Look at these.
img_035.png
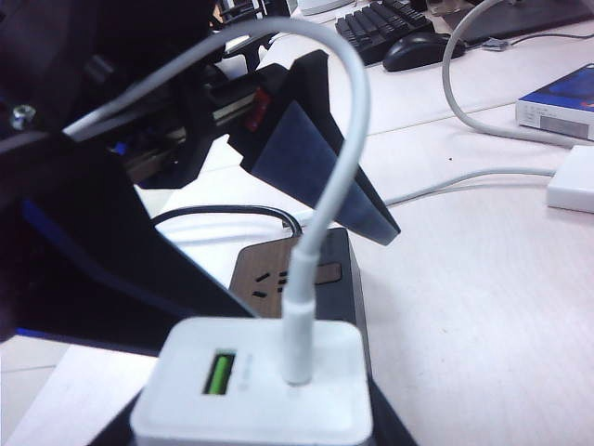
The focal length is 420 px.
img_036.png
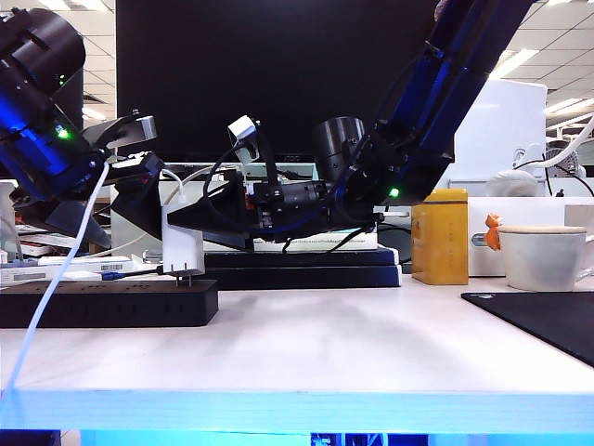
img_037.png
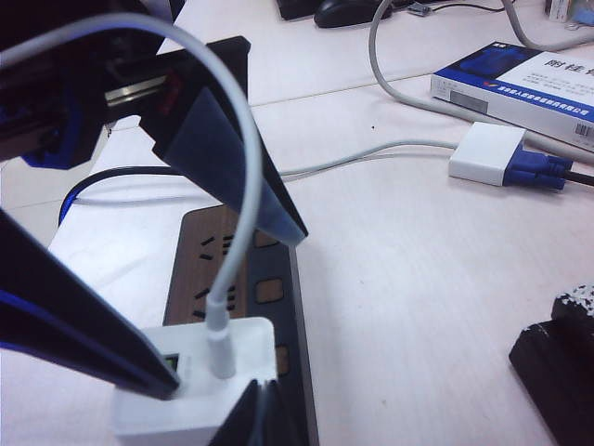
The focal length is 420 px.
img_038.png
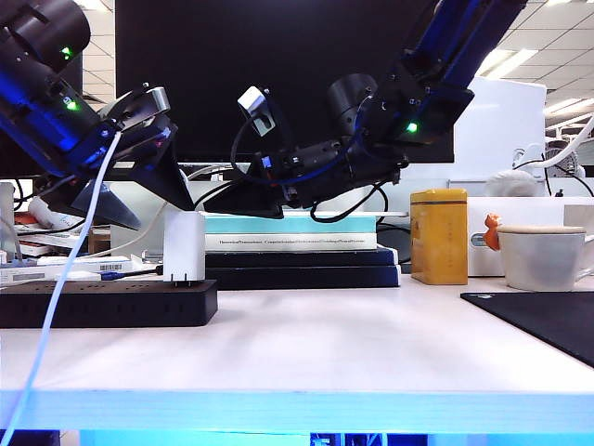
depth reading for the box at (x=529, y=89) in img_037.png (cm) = 35.1
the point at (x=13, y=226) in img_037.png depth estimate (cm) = 9.3
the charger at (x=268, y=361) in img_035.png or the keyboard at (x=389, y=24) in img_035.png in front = charger
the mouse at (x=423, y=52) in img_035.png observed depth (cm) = 58.3
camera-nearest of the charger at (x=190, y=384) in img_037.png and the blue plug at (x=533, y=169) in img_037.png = charger
